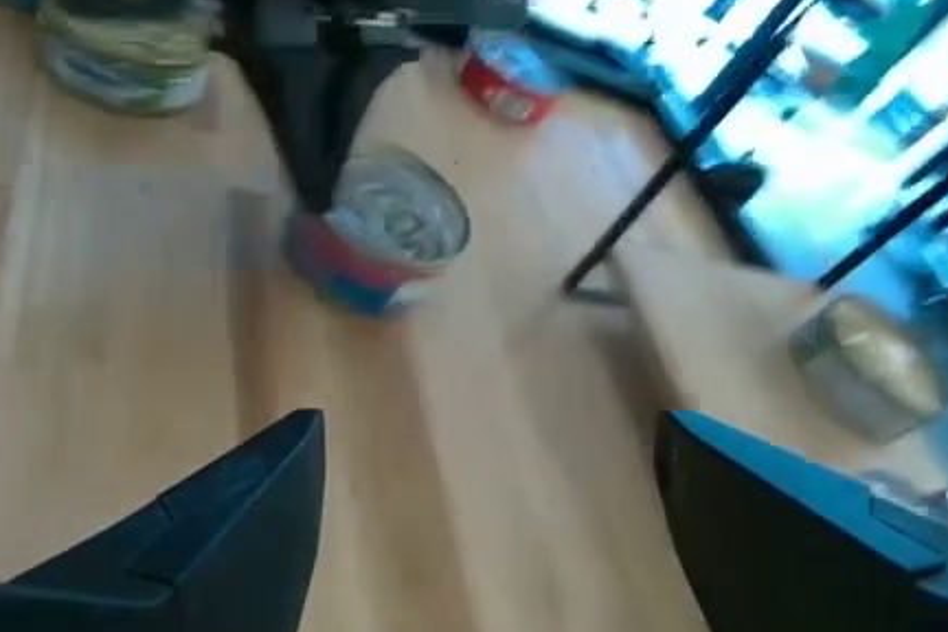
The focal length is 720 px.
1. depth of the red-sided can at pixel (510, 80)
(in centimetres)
51.6cm.
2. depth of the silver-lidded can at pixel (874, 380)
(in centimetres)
38.1cm.
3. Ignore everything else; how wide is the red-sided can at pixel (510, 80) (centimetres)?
7.7cm.
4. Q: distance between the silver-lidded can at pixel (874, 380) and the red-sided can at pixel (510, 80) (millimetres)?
306mm.
